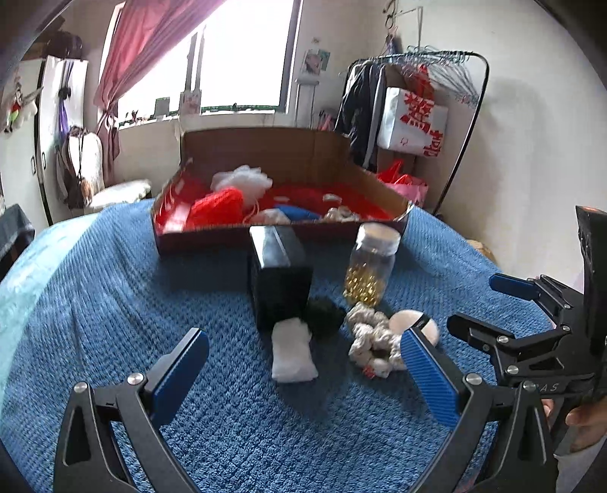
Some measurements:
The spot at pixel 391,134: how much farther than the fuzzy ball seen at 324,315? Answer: approximately 28.8 in
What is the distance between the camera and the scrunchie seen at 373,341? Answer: approximately 6.8 in
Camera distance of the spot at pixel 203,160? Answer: approximately 16.5 in
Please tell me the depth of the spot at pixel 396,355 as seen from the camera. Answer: approximately 6.1 in
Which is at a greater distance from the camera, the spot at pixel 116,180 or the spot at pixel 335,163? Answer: the spot at pixel 116,180
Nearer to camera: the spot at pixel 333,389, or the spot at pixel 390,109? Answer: the spot at pixel 333,389
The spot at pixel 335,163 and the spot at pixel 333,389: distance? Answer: approximately 19.1 in
